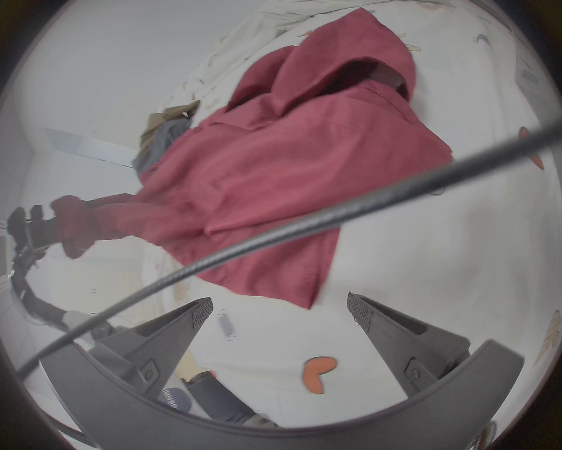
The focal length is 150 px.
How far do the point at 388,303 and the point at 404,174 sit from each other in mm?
95

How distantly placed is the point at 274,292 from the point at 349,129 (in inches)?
6.19

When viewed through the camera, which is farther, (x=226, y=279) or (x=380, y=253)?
(x=226, y=279)

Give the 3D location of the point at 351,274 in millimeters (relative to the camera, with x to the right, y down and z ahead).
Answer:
(53, 37, 105)

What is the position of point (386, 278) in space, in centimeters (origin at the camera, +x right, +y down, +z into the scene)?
(7.4, 3.7, 8.9)

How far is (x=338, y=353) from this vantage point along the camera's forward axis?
9.7cm

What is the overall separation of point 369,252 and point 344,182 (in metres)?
0.06

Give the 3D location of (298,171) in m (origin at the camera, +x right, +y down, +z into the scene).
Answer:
(0.015, -0.045, 0.124)

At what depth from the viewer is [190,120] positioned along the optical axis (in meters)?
0.49

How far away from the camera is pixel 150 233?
0.562ft

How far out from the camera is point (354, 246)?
0.11 meters

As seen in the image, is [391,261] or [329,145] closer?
[391,261]

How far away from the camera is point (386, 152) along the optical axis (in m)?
0.09

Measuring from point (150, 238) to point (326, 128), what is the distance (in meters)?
0.25

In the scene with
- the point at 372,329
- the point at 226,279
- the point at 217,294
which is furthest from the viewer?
the point at 217,294

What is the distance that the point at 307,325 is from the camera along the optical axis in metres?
0.12

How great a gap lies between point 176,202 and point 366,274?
9.25 inches

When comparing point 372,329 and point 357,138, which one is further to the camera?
point 357,138

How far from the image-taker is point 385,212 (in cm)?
9.6

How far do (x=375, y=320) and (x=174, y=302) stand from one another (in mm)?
450

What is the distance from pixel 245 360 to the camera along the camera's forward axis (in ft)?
0.52

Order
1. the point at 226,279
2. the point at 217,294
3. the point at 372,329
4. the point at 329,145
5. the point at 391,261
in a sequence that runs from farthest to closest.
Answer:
the point at 217,294
the point at 226,279
the point at 329,145
the point at 391,261
the point at 372,329

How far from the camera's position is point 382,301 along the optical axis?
88mm
